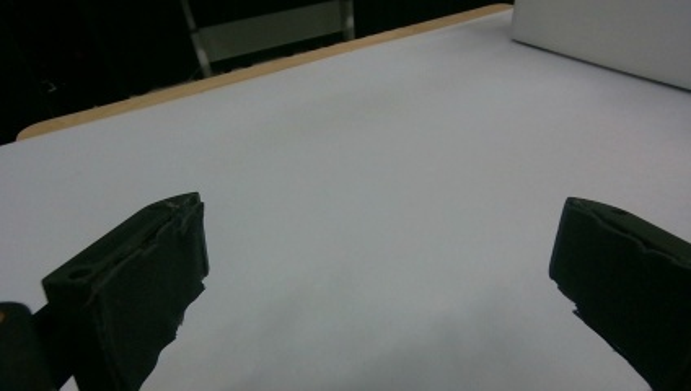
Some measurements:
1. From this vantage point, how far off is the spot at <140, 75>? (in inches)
61.5 in.
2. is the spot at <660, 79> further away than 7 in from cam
Yes.
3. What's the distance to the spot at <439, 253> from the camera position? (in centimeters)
20.0 cm.
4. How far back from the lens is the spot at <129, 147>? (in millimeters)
316 mm.
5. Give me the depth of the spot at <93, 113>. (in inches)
16.5 in.
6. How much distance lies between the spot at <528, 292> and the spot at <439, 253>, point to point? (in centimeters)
4.8 cm.
